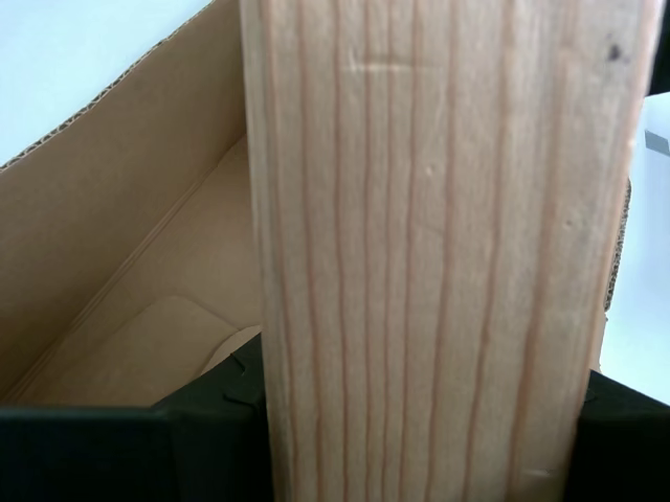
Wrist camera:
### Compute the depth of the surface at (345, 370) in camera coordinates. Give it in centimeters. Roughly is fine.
6

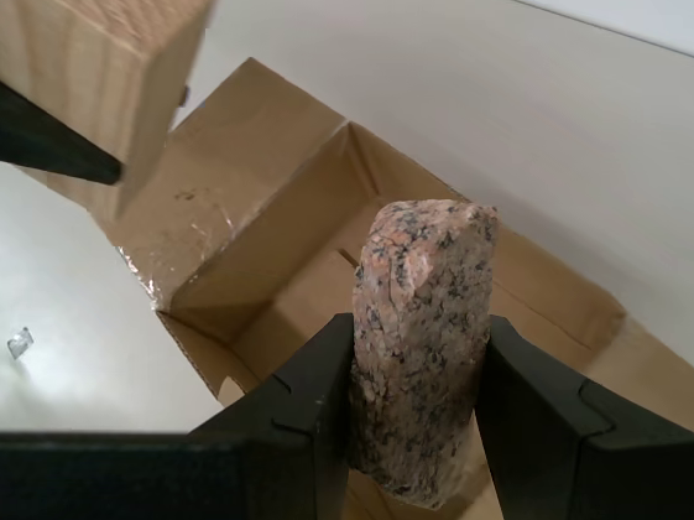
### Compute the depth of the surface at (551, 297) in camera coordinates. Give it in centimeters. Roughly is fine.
33

